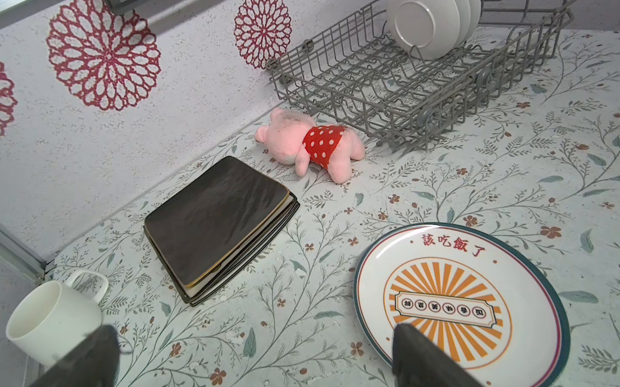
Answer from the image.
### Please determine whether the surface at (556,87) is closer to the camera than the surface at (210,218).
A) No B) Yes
A) No

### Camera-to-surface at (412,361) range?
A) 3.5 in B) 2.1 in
A) 3.5 in

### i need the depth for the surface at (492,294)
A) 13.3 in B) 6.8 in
A) 13.3 in

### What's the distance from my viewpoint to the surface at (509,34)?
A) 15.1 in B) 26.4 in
B) 26.4 in

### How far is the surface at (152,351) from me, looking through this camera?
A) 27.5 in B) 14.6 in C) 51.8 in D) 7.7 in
B) 14.6 in

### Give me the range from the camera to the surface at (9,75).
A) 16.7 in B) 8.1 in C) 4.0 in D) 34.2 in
A) 16.7 in

